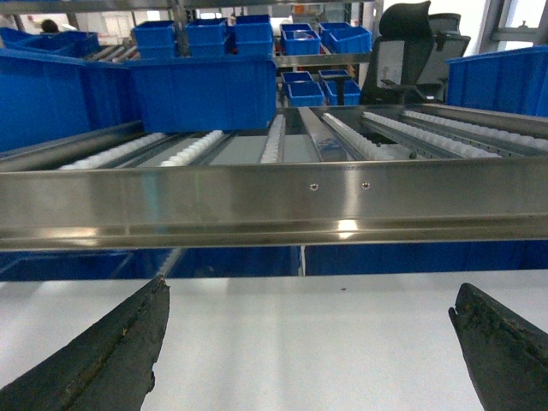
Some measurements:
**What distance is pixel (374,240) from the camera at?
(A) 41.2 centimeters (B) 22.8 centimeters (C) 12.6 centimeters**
(A) 41.2 centimeters

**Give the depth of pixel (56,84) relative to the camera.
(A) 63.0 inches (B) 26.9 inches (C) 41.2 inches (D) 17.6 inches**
(B) 26.9 inches

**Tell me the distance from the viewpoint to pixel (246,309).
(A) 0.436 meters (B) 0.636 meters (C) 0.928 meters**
(A) 0.436 meters

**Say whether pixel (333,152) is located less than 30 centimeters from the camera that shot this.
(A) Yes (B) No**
(B) No

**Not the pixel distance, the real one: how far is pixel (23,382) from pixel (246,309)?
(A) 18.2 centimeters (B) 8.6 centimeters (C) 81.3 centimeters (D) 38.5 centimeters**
(D) 38.5 centimeters

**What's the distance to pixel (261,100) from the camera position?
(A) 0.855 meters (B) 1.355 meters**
(A) 0.855 meters

